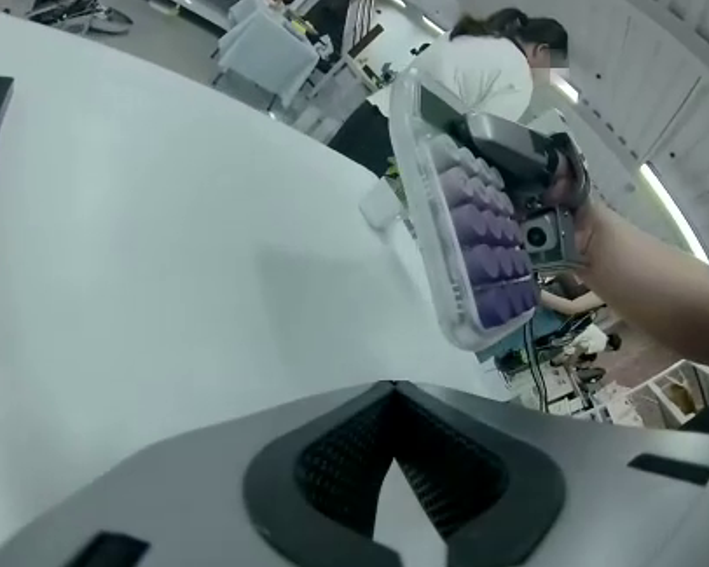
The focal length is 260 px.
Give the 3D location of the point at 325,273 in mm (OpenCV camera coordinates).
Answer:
(-33, -12, 303)

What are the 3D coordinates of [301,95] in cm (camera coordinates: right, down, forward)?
(-75.2, -241.6, 292.4)

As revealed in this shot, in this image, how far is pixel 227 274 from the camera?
20.9cm

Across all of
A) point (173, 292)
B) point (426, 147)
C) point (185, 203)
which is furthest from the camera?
point (185, 203)

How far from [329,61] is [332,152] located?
3708 mm

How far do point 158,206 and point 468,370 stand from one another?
50.4cm

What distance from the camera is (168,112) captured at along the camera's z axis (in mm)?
221

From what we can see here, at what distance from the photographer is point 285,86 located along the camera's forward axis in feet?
6.069

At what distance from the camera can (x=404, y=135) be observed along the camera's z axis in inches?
4.55

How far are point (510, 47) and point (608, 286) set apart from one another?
825 millimetres

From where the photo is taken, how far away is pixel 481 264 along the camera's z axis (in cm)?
10.8

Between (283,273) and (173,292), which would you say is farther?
(283,273)

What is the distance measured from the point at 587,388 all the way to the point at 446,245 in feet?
14.447

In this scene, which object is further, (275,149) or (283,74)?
(283,74)

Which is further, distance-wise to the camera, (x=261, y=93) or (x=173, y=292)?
(x=261, y=93)

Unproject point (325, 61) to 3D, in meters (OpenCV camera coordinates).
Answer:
(-0.472, -2.970, 2.870)

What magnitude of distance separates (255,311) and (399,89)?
189 millimetres

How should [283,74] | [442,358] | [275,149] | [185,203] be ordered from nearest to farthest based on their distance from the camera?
1. [185,203]
2. [275,149]
3. [442,358]
4. [283,74]

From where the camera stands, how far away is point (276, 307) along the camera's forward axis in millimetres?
231

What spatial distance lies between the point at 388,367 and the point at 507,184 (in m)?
0.231

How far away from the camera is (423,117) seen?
4.78 inches

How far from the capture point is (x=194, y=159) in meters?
0.228

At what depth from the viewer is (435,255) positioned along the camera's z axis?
0.362 feet
